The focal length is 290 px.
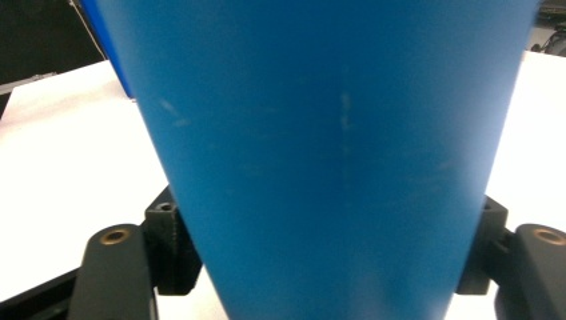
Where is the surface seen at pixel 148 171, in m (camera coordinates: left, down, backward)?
(0.104, 0.009, -0.226)

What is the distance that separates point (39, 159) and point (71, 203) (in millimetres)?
94

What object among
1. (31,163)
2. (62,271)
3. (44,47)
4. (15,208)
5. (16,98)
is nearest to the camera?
(62,271)

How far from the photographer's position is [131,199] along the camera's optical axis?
0.202 metres

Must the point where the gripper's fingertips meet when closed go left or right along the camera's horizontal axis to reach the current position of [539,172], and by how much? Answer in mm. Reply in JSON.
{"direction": "right", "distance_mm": 150}

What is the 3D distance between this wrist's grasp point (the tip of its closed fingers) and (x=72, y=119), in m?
0.326

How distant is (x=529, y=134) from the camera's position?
8.16 inches

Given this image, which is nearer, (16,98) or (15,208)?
(15,208)

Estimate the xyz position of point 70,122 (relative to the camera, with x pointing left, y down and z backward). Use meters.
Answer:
(0.234, -0.042, -0.317)

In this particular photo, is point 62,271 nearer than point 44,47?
Yes

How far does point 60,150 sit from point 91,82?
0.638ft

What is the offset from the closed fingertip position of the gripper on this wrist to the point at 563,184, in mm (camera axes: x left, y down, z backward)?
(-155, 8, -56)

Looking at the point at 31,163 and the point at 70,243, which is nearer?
the point at 70,243

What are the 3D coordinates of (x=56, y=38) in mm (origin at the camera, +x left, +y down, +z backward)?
(1188, -642, -1515)

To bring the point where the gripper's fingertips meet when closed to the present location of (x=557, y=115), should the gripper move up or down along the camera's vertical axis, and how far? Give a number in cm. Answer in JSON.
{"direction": "up", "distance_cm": 4.1}

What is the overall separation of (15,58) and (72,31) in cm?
31.6

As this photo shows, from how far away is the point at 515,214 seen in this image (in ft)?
0.512

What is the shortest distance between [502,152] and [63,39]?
197.5 centimetres

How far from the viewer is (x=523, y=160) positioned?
187 mm

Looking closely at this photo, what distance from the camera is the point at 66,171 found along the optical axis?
24.1 cm

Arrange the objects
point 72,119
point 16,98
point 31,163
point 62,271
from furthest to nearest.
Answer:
point 16,98 → point 72,119 → point 31,163 → point 62,271

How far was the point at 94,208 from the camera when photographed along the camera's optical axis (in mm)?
200

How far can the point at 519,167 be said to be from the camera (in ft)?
0.600

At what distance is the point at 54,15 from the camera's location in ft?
4.801

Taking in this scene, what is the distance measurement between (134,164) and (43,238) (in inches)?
3.02

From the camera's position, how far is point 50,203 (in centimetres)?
21.0

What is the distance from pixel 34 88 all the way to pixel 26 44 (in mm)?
1502
